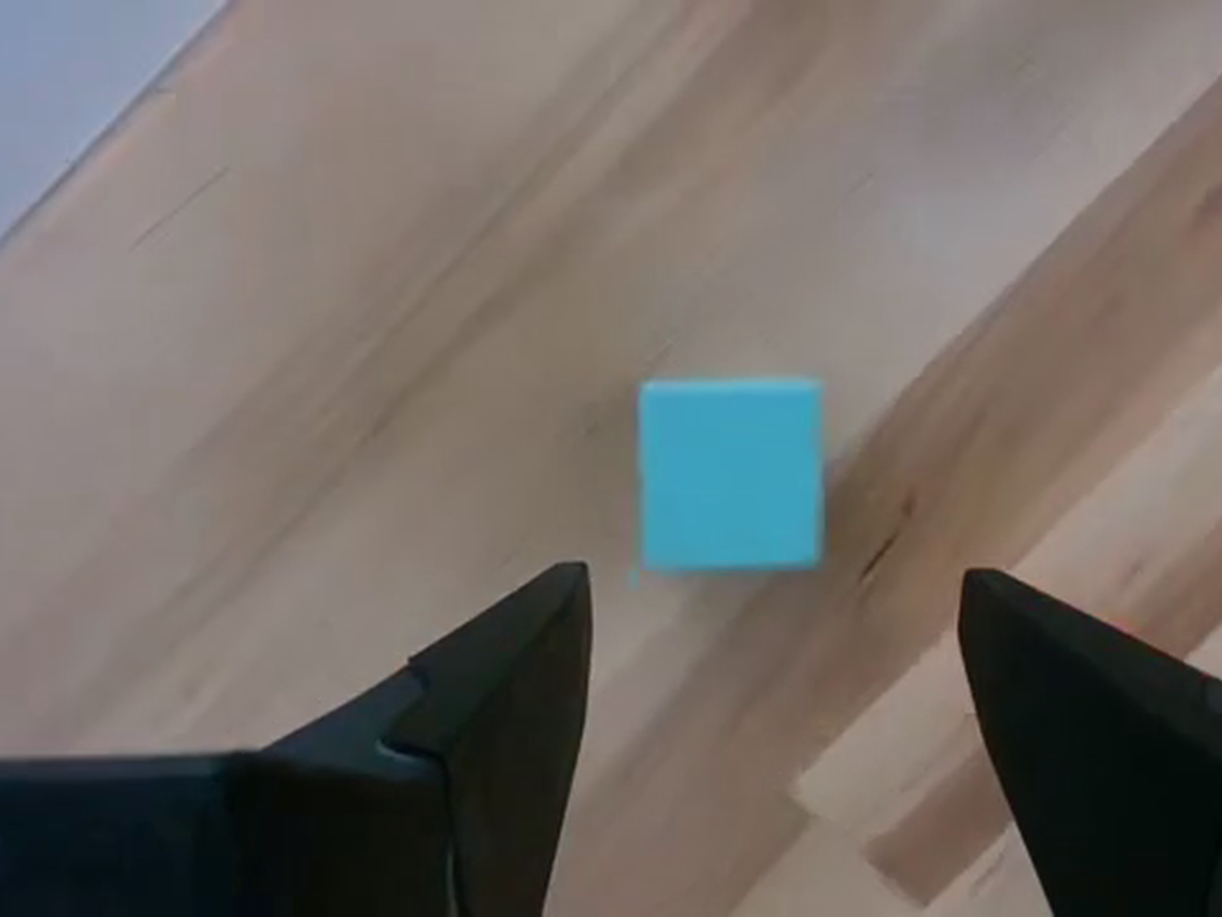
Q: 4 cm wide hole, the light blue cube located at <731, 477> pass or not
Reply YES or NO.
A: YES
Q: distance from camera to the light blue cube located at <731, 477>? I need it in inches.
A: About 5.2 in
